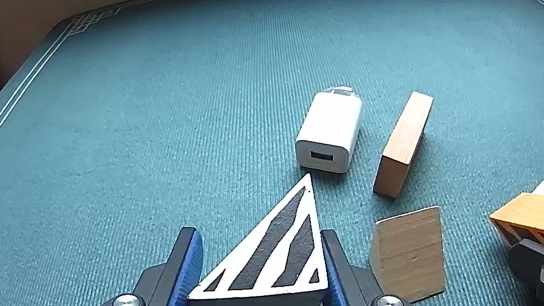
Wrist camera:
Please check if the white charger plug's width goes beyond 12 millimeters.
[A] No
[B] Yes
B
